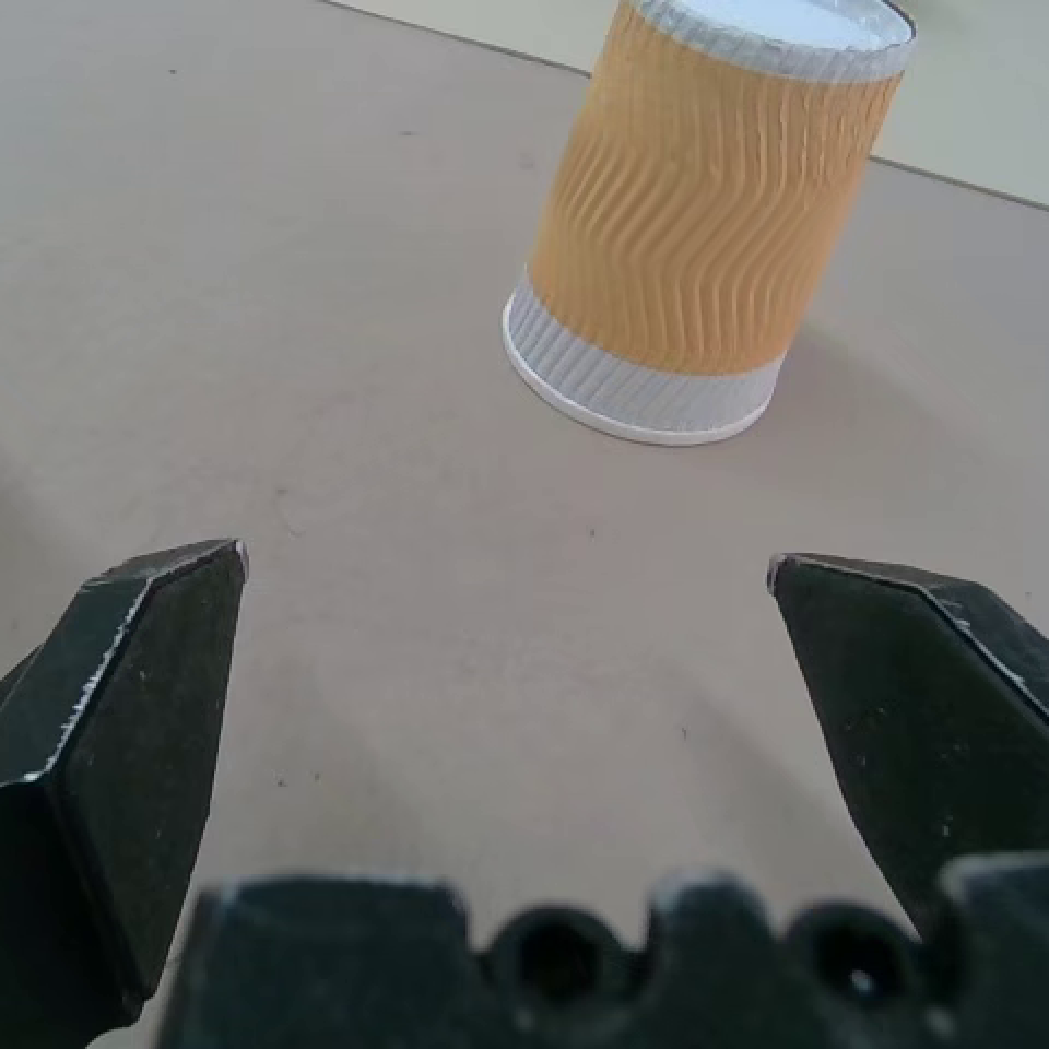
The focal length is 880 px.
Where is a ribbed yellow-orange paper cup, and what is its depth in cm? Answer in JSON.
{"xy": [733, 114], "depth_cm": 15.5}
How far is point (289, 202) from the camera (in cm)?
24.6
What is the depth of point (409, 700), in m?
0.148
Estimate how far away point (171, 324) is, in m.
0.203
